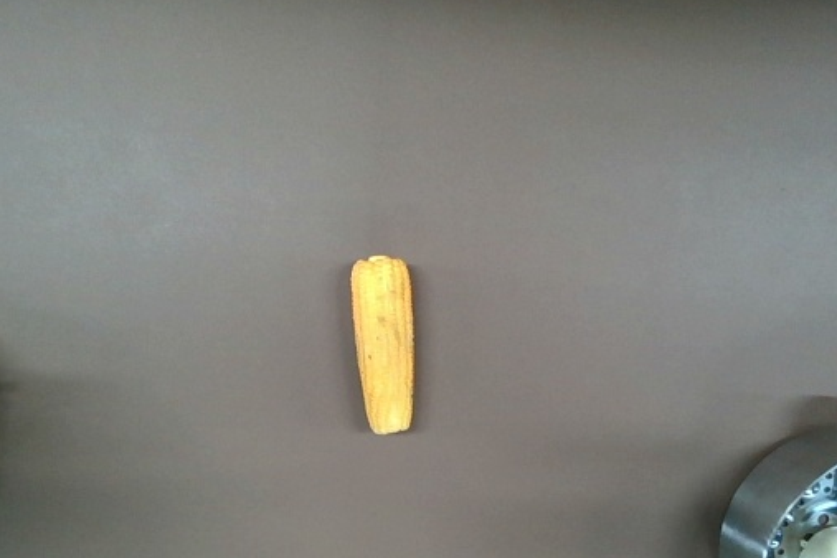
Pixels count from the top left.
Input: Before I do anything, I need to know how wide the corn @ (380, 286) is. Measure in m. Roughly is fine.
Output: roughly 0.05 meters
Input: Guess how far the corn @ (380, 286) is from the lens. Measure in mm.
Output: It's about 534 millimeters away.
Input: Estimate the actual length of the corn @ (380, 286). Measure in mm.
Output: Roughly 152 millimeters at its longest.
